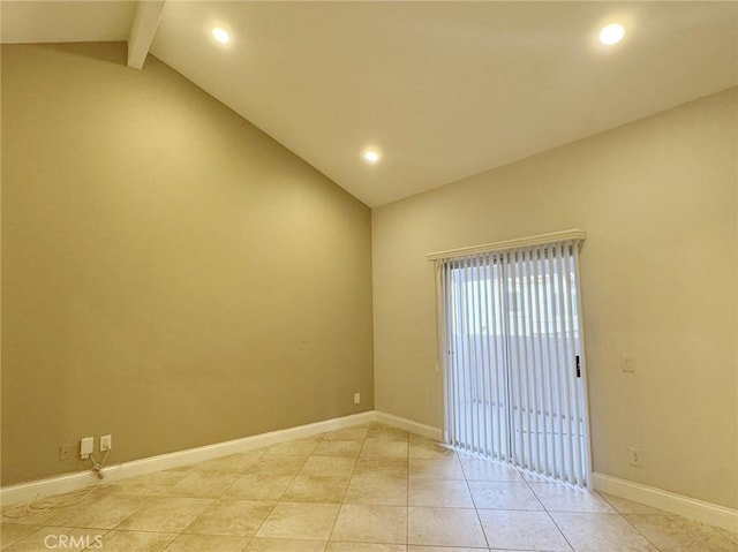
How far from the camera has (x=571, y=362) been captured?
327cm

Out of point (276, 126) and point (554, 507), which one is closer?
point (554, 507)

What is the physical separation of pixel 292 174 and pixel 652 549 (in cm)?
475

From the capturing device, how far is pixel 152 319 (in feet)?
12.1

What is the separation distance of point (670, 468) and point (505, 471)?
1.27m

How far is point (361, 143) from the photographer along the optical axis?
4266 millimetres

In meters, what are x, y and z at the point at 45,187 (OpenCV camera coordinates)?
(-2.74, -0.75, 3.21)

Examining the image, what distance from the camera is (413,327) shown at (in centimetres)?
486

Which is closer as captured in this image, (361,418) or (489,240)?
(489,240)

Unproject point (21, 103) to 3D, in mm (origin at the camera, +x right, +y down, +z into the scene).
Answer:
(-2886, -1436, 3146)

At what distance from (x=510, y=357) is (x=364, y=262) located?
8.14 ft

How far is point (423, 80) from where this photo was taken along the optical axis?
3207 millimetres

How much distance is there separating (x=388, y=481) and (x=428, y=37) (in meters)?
3.64

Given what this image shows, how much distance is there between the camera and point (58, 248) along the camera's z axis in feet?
10.6

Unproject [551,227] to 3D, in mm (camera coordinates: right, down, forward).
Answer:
(1718, -455, 3562)

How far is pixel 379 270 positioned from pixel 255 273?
70.9 inches

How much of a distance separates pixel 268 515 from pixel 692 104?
4351mm

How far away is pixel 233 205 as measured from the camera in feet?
14.1

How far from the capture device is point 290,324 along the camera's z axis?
15.2 ft

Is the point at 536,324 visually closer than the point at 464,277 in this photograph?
Yes

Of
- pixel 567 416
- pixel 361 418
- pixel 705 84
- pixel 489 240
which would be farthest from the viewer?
pixel 361 418

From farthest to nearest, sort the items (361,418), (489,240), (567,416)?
(361,418) → (489,240) → (567,416)

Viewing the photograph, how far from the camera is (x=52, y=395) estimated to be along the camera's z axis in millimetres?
3145
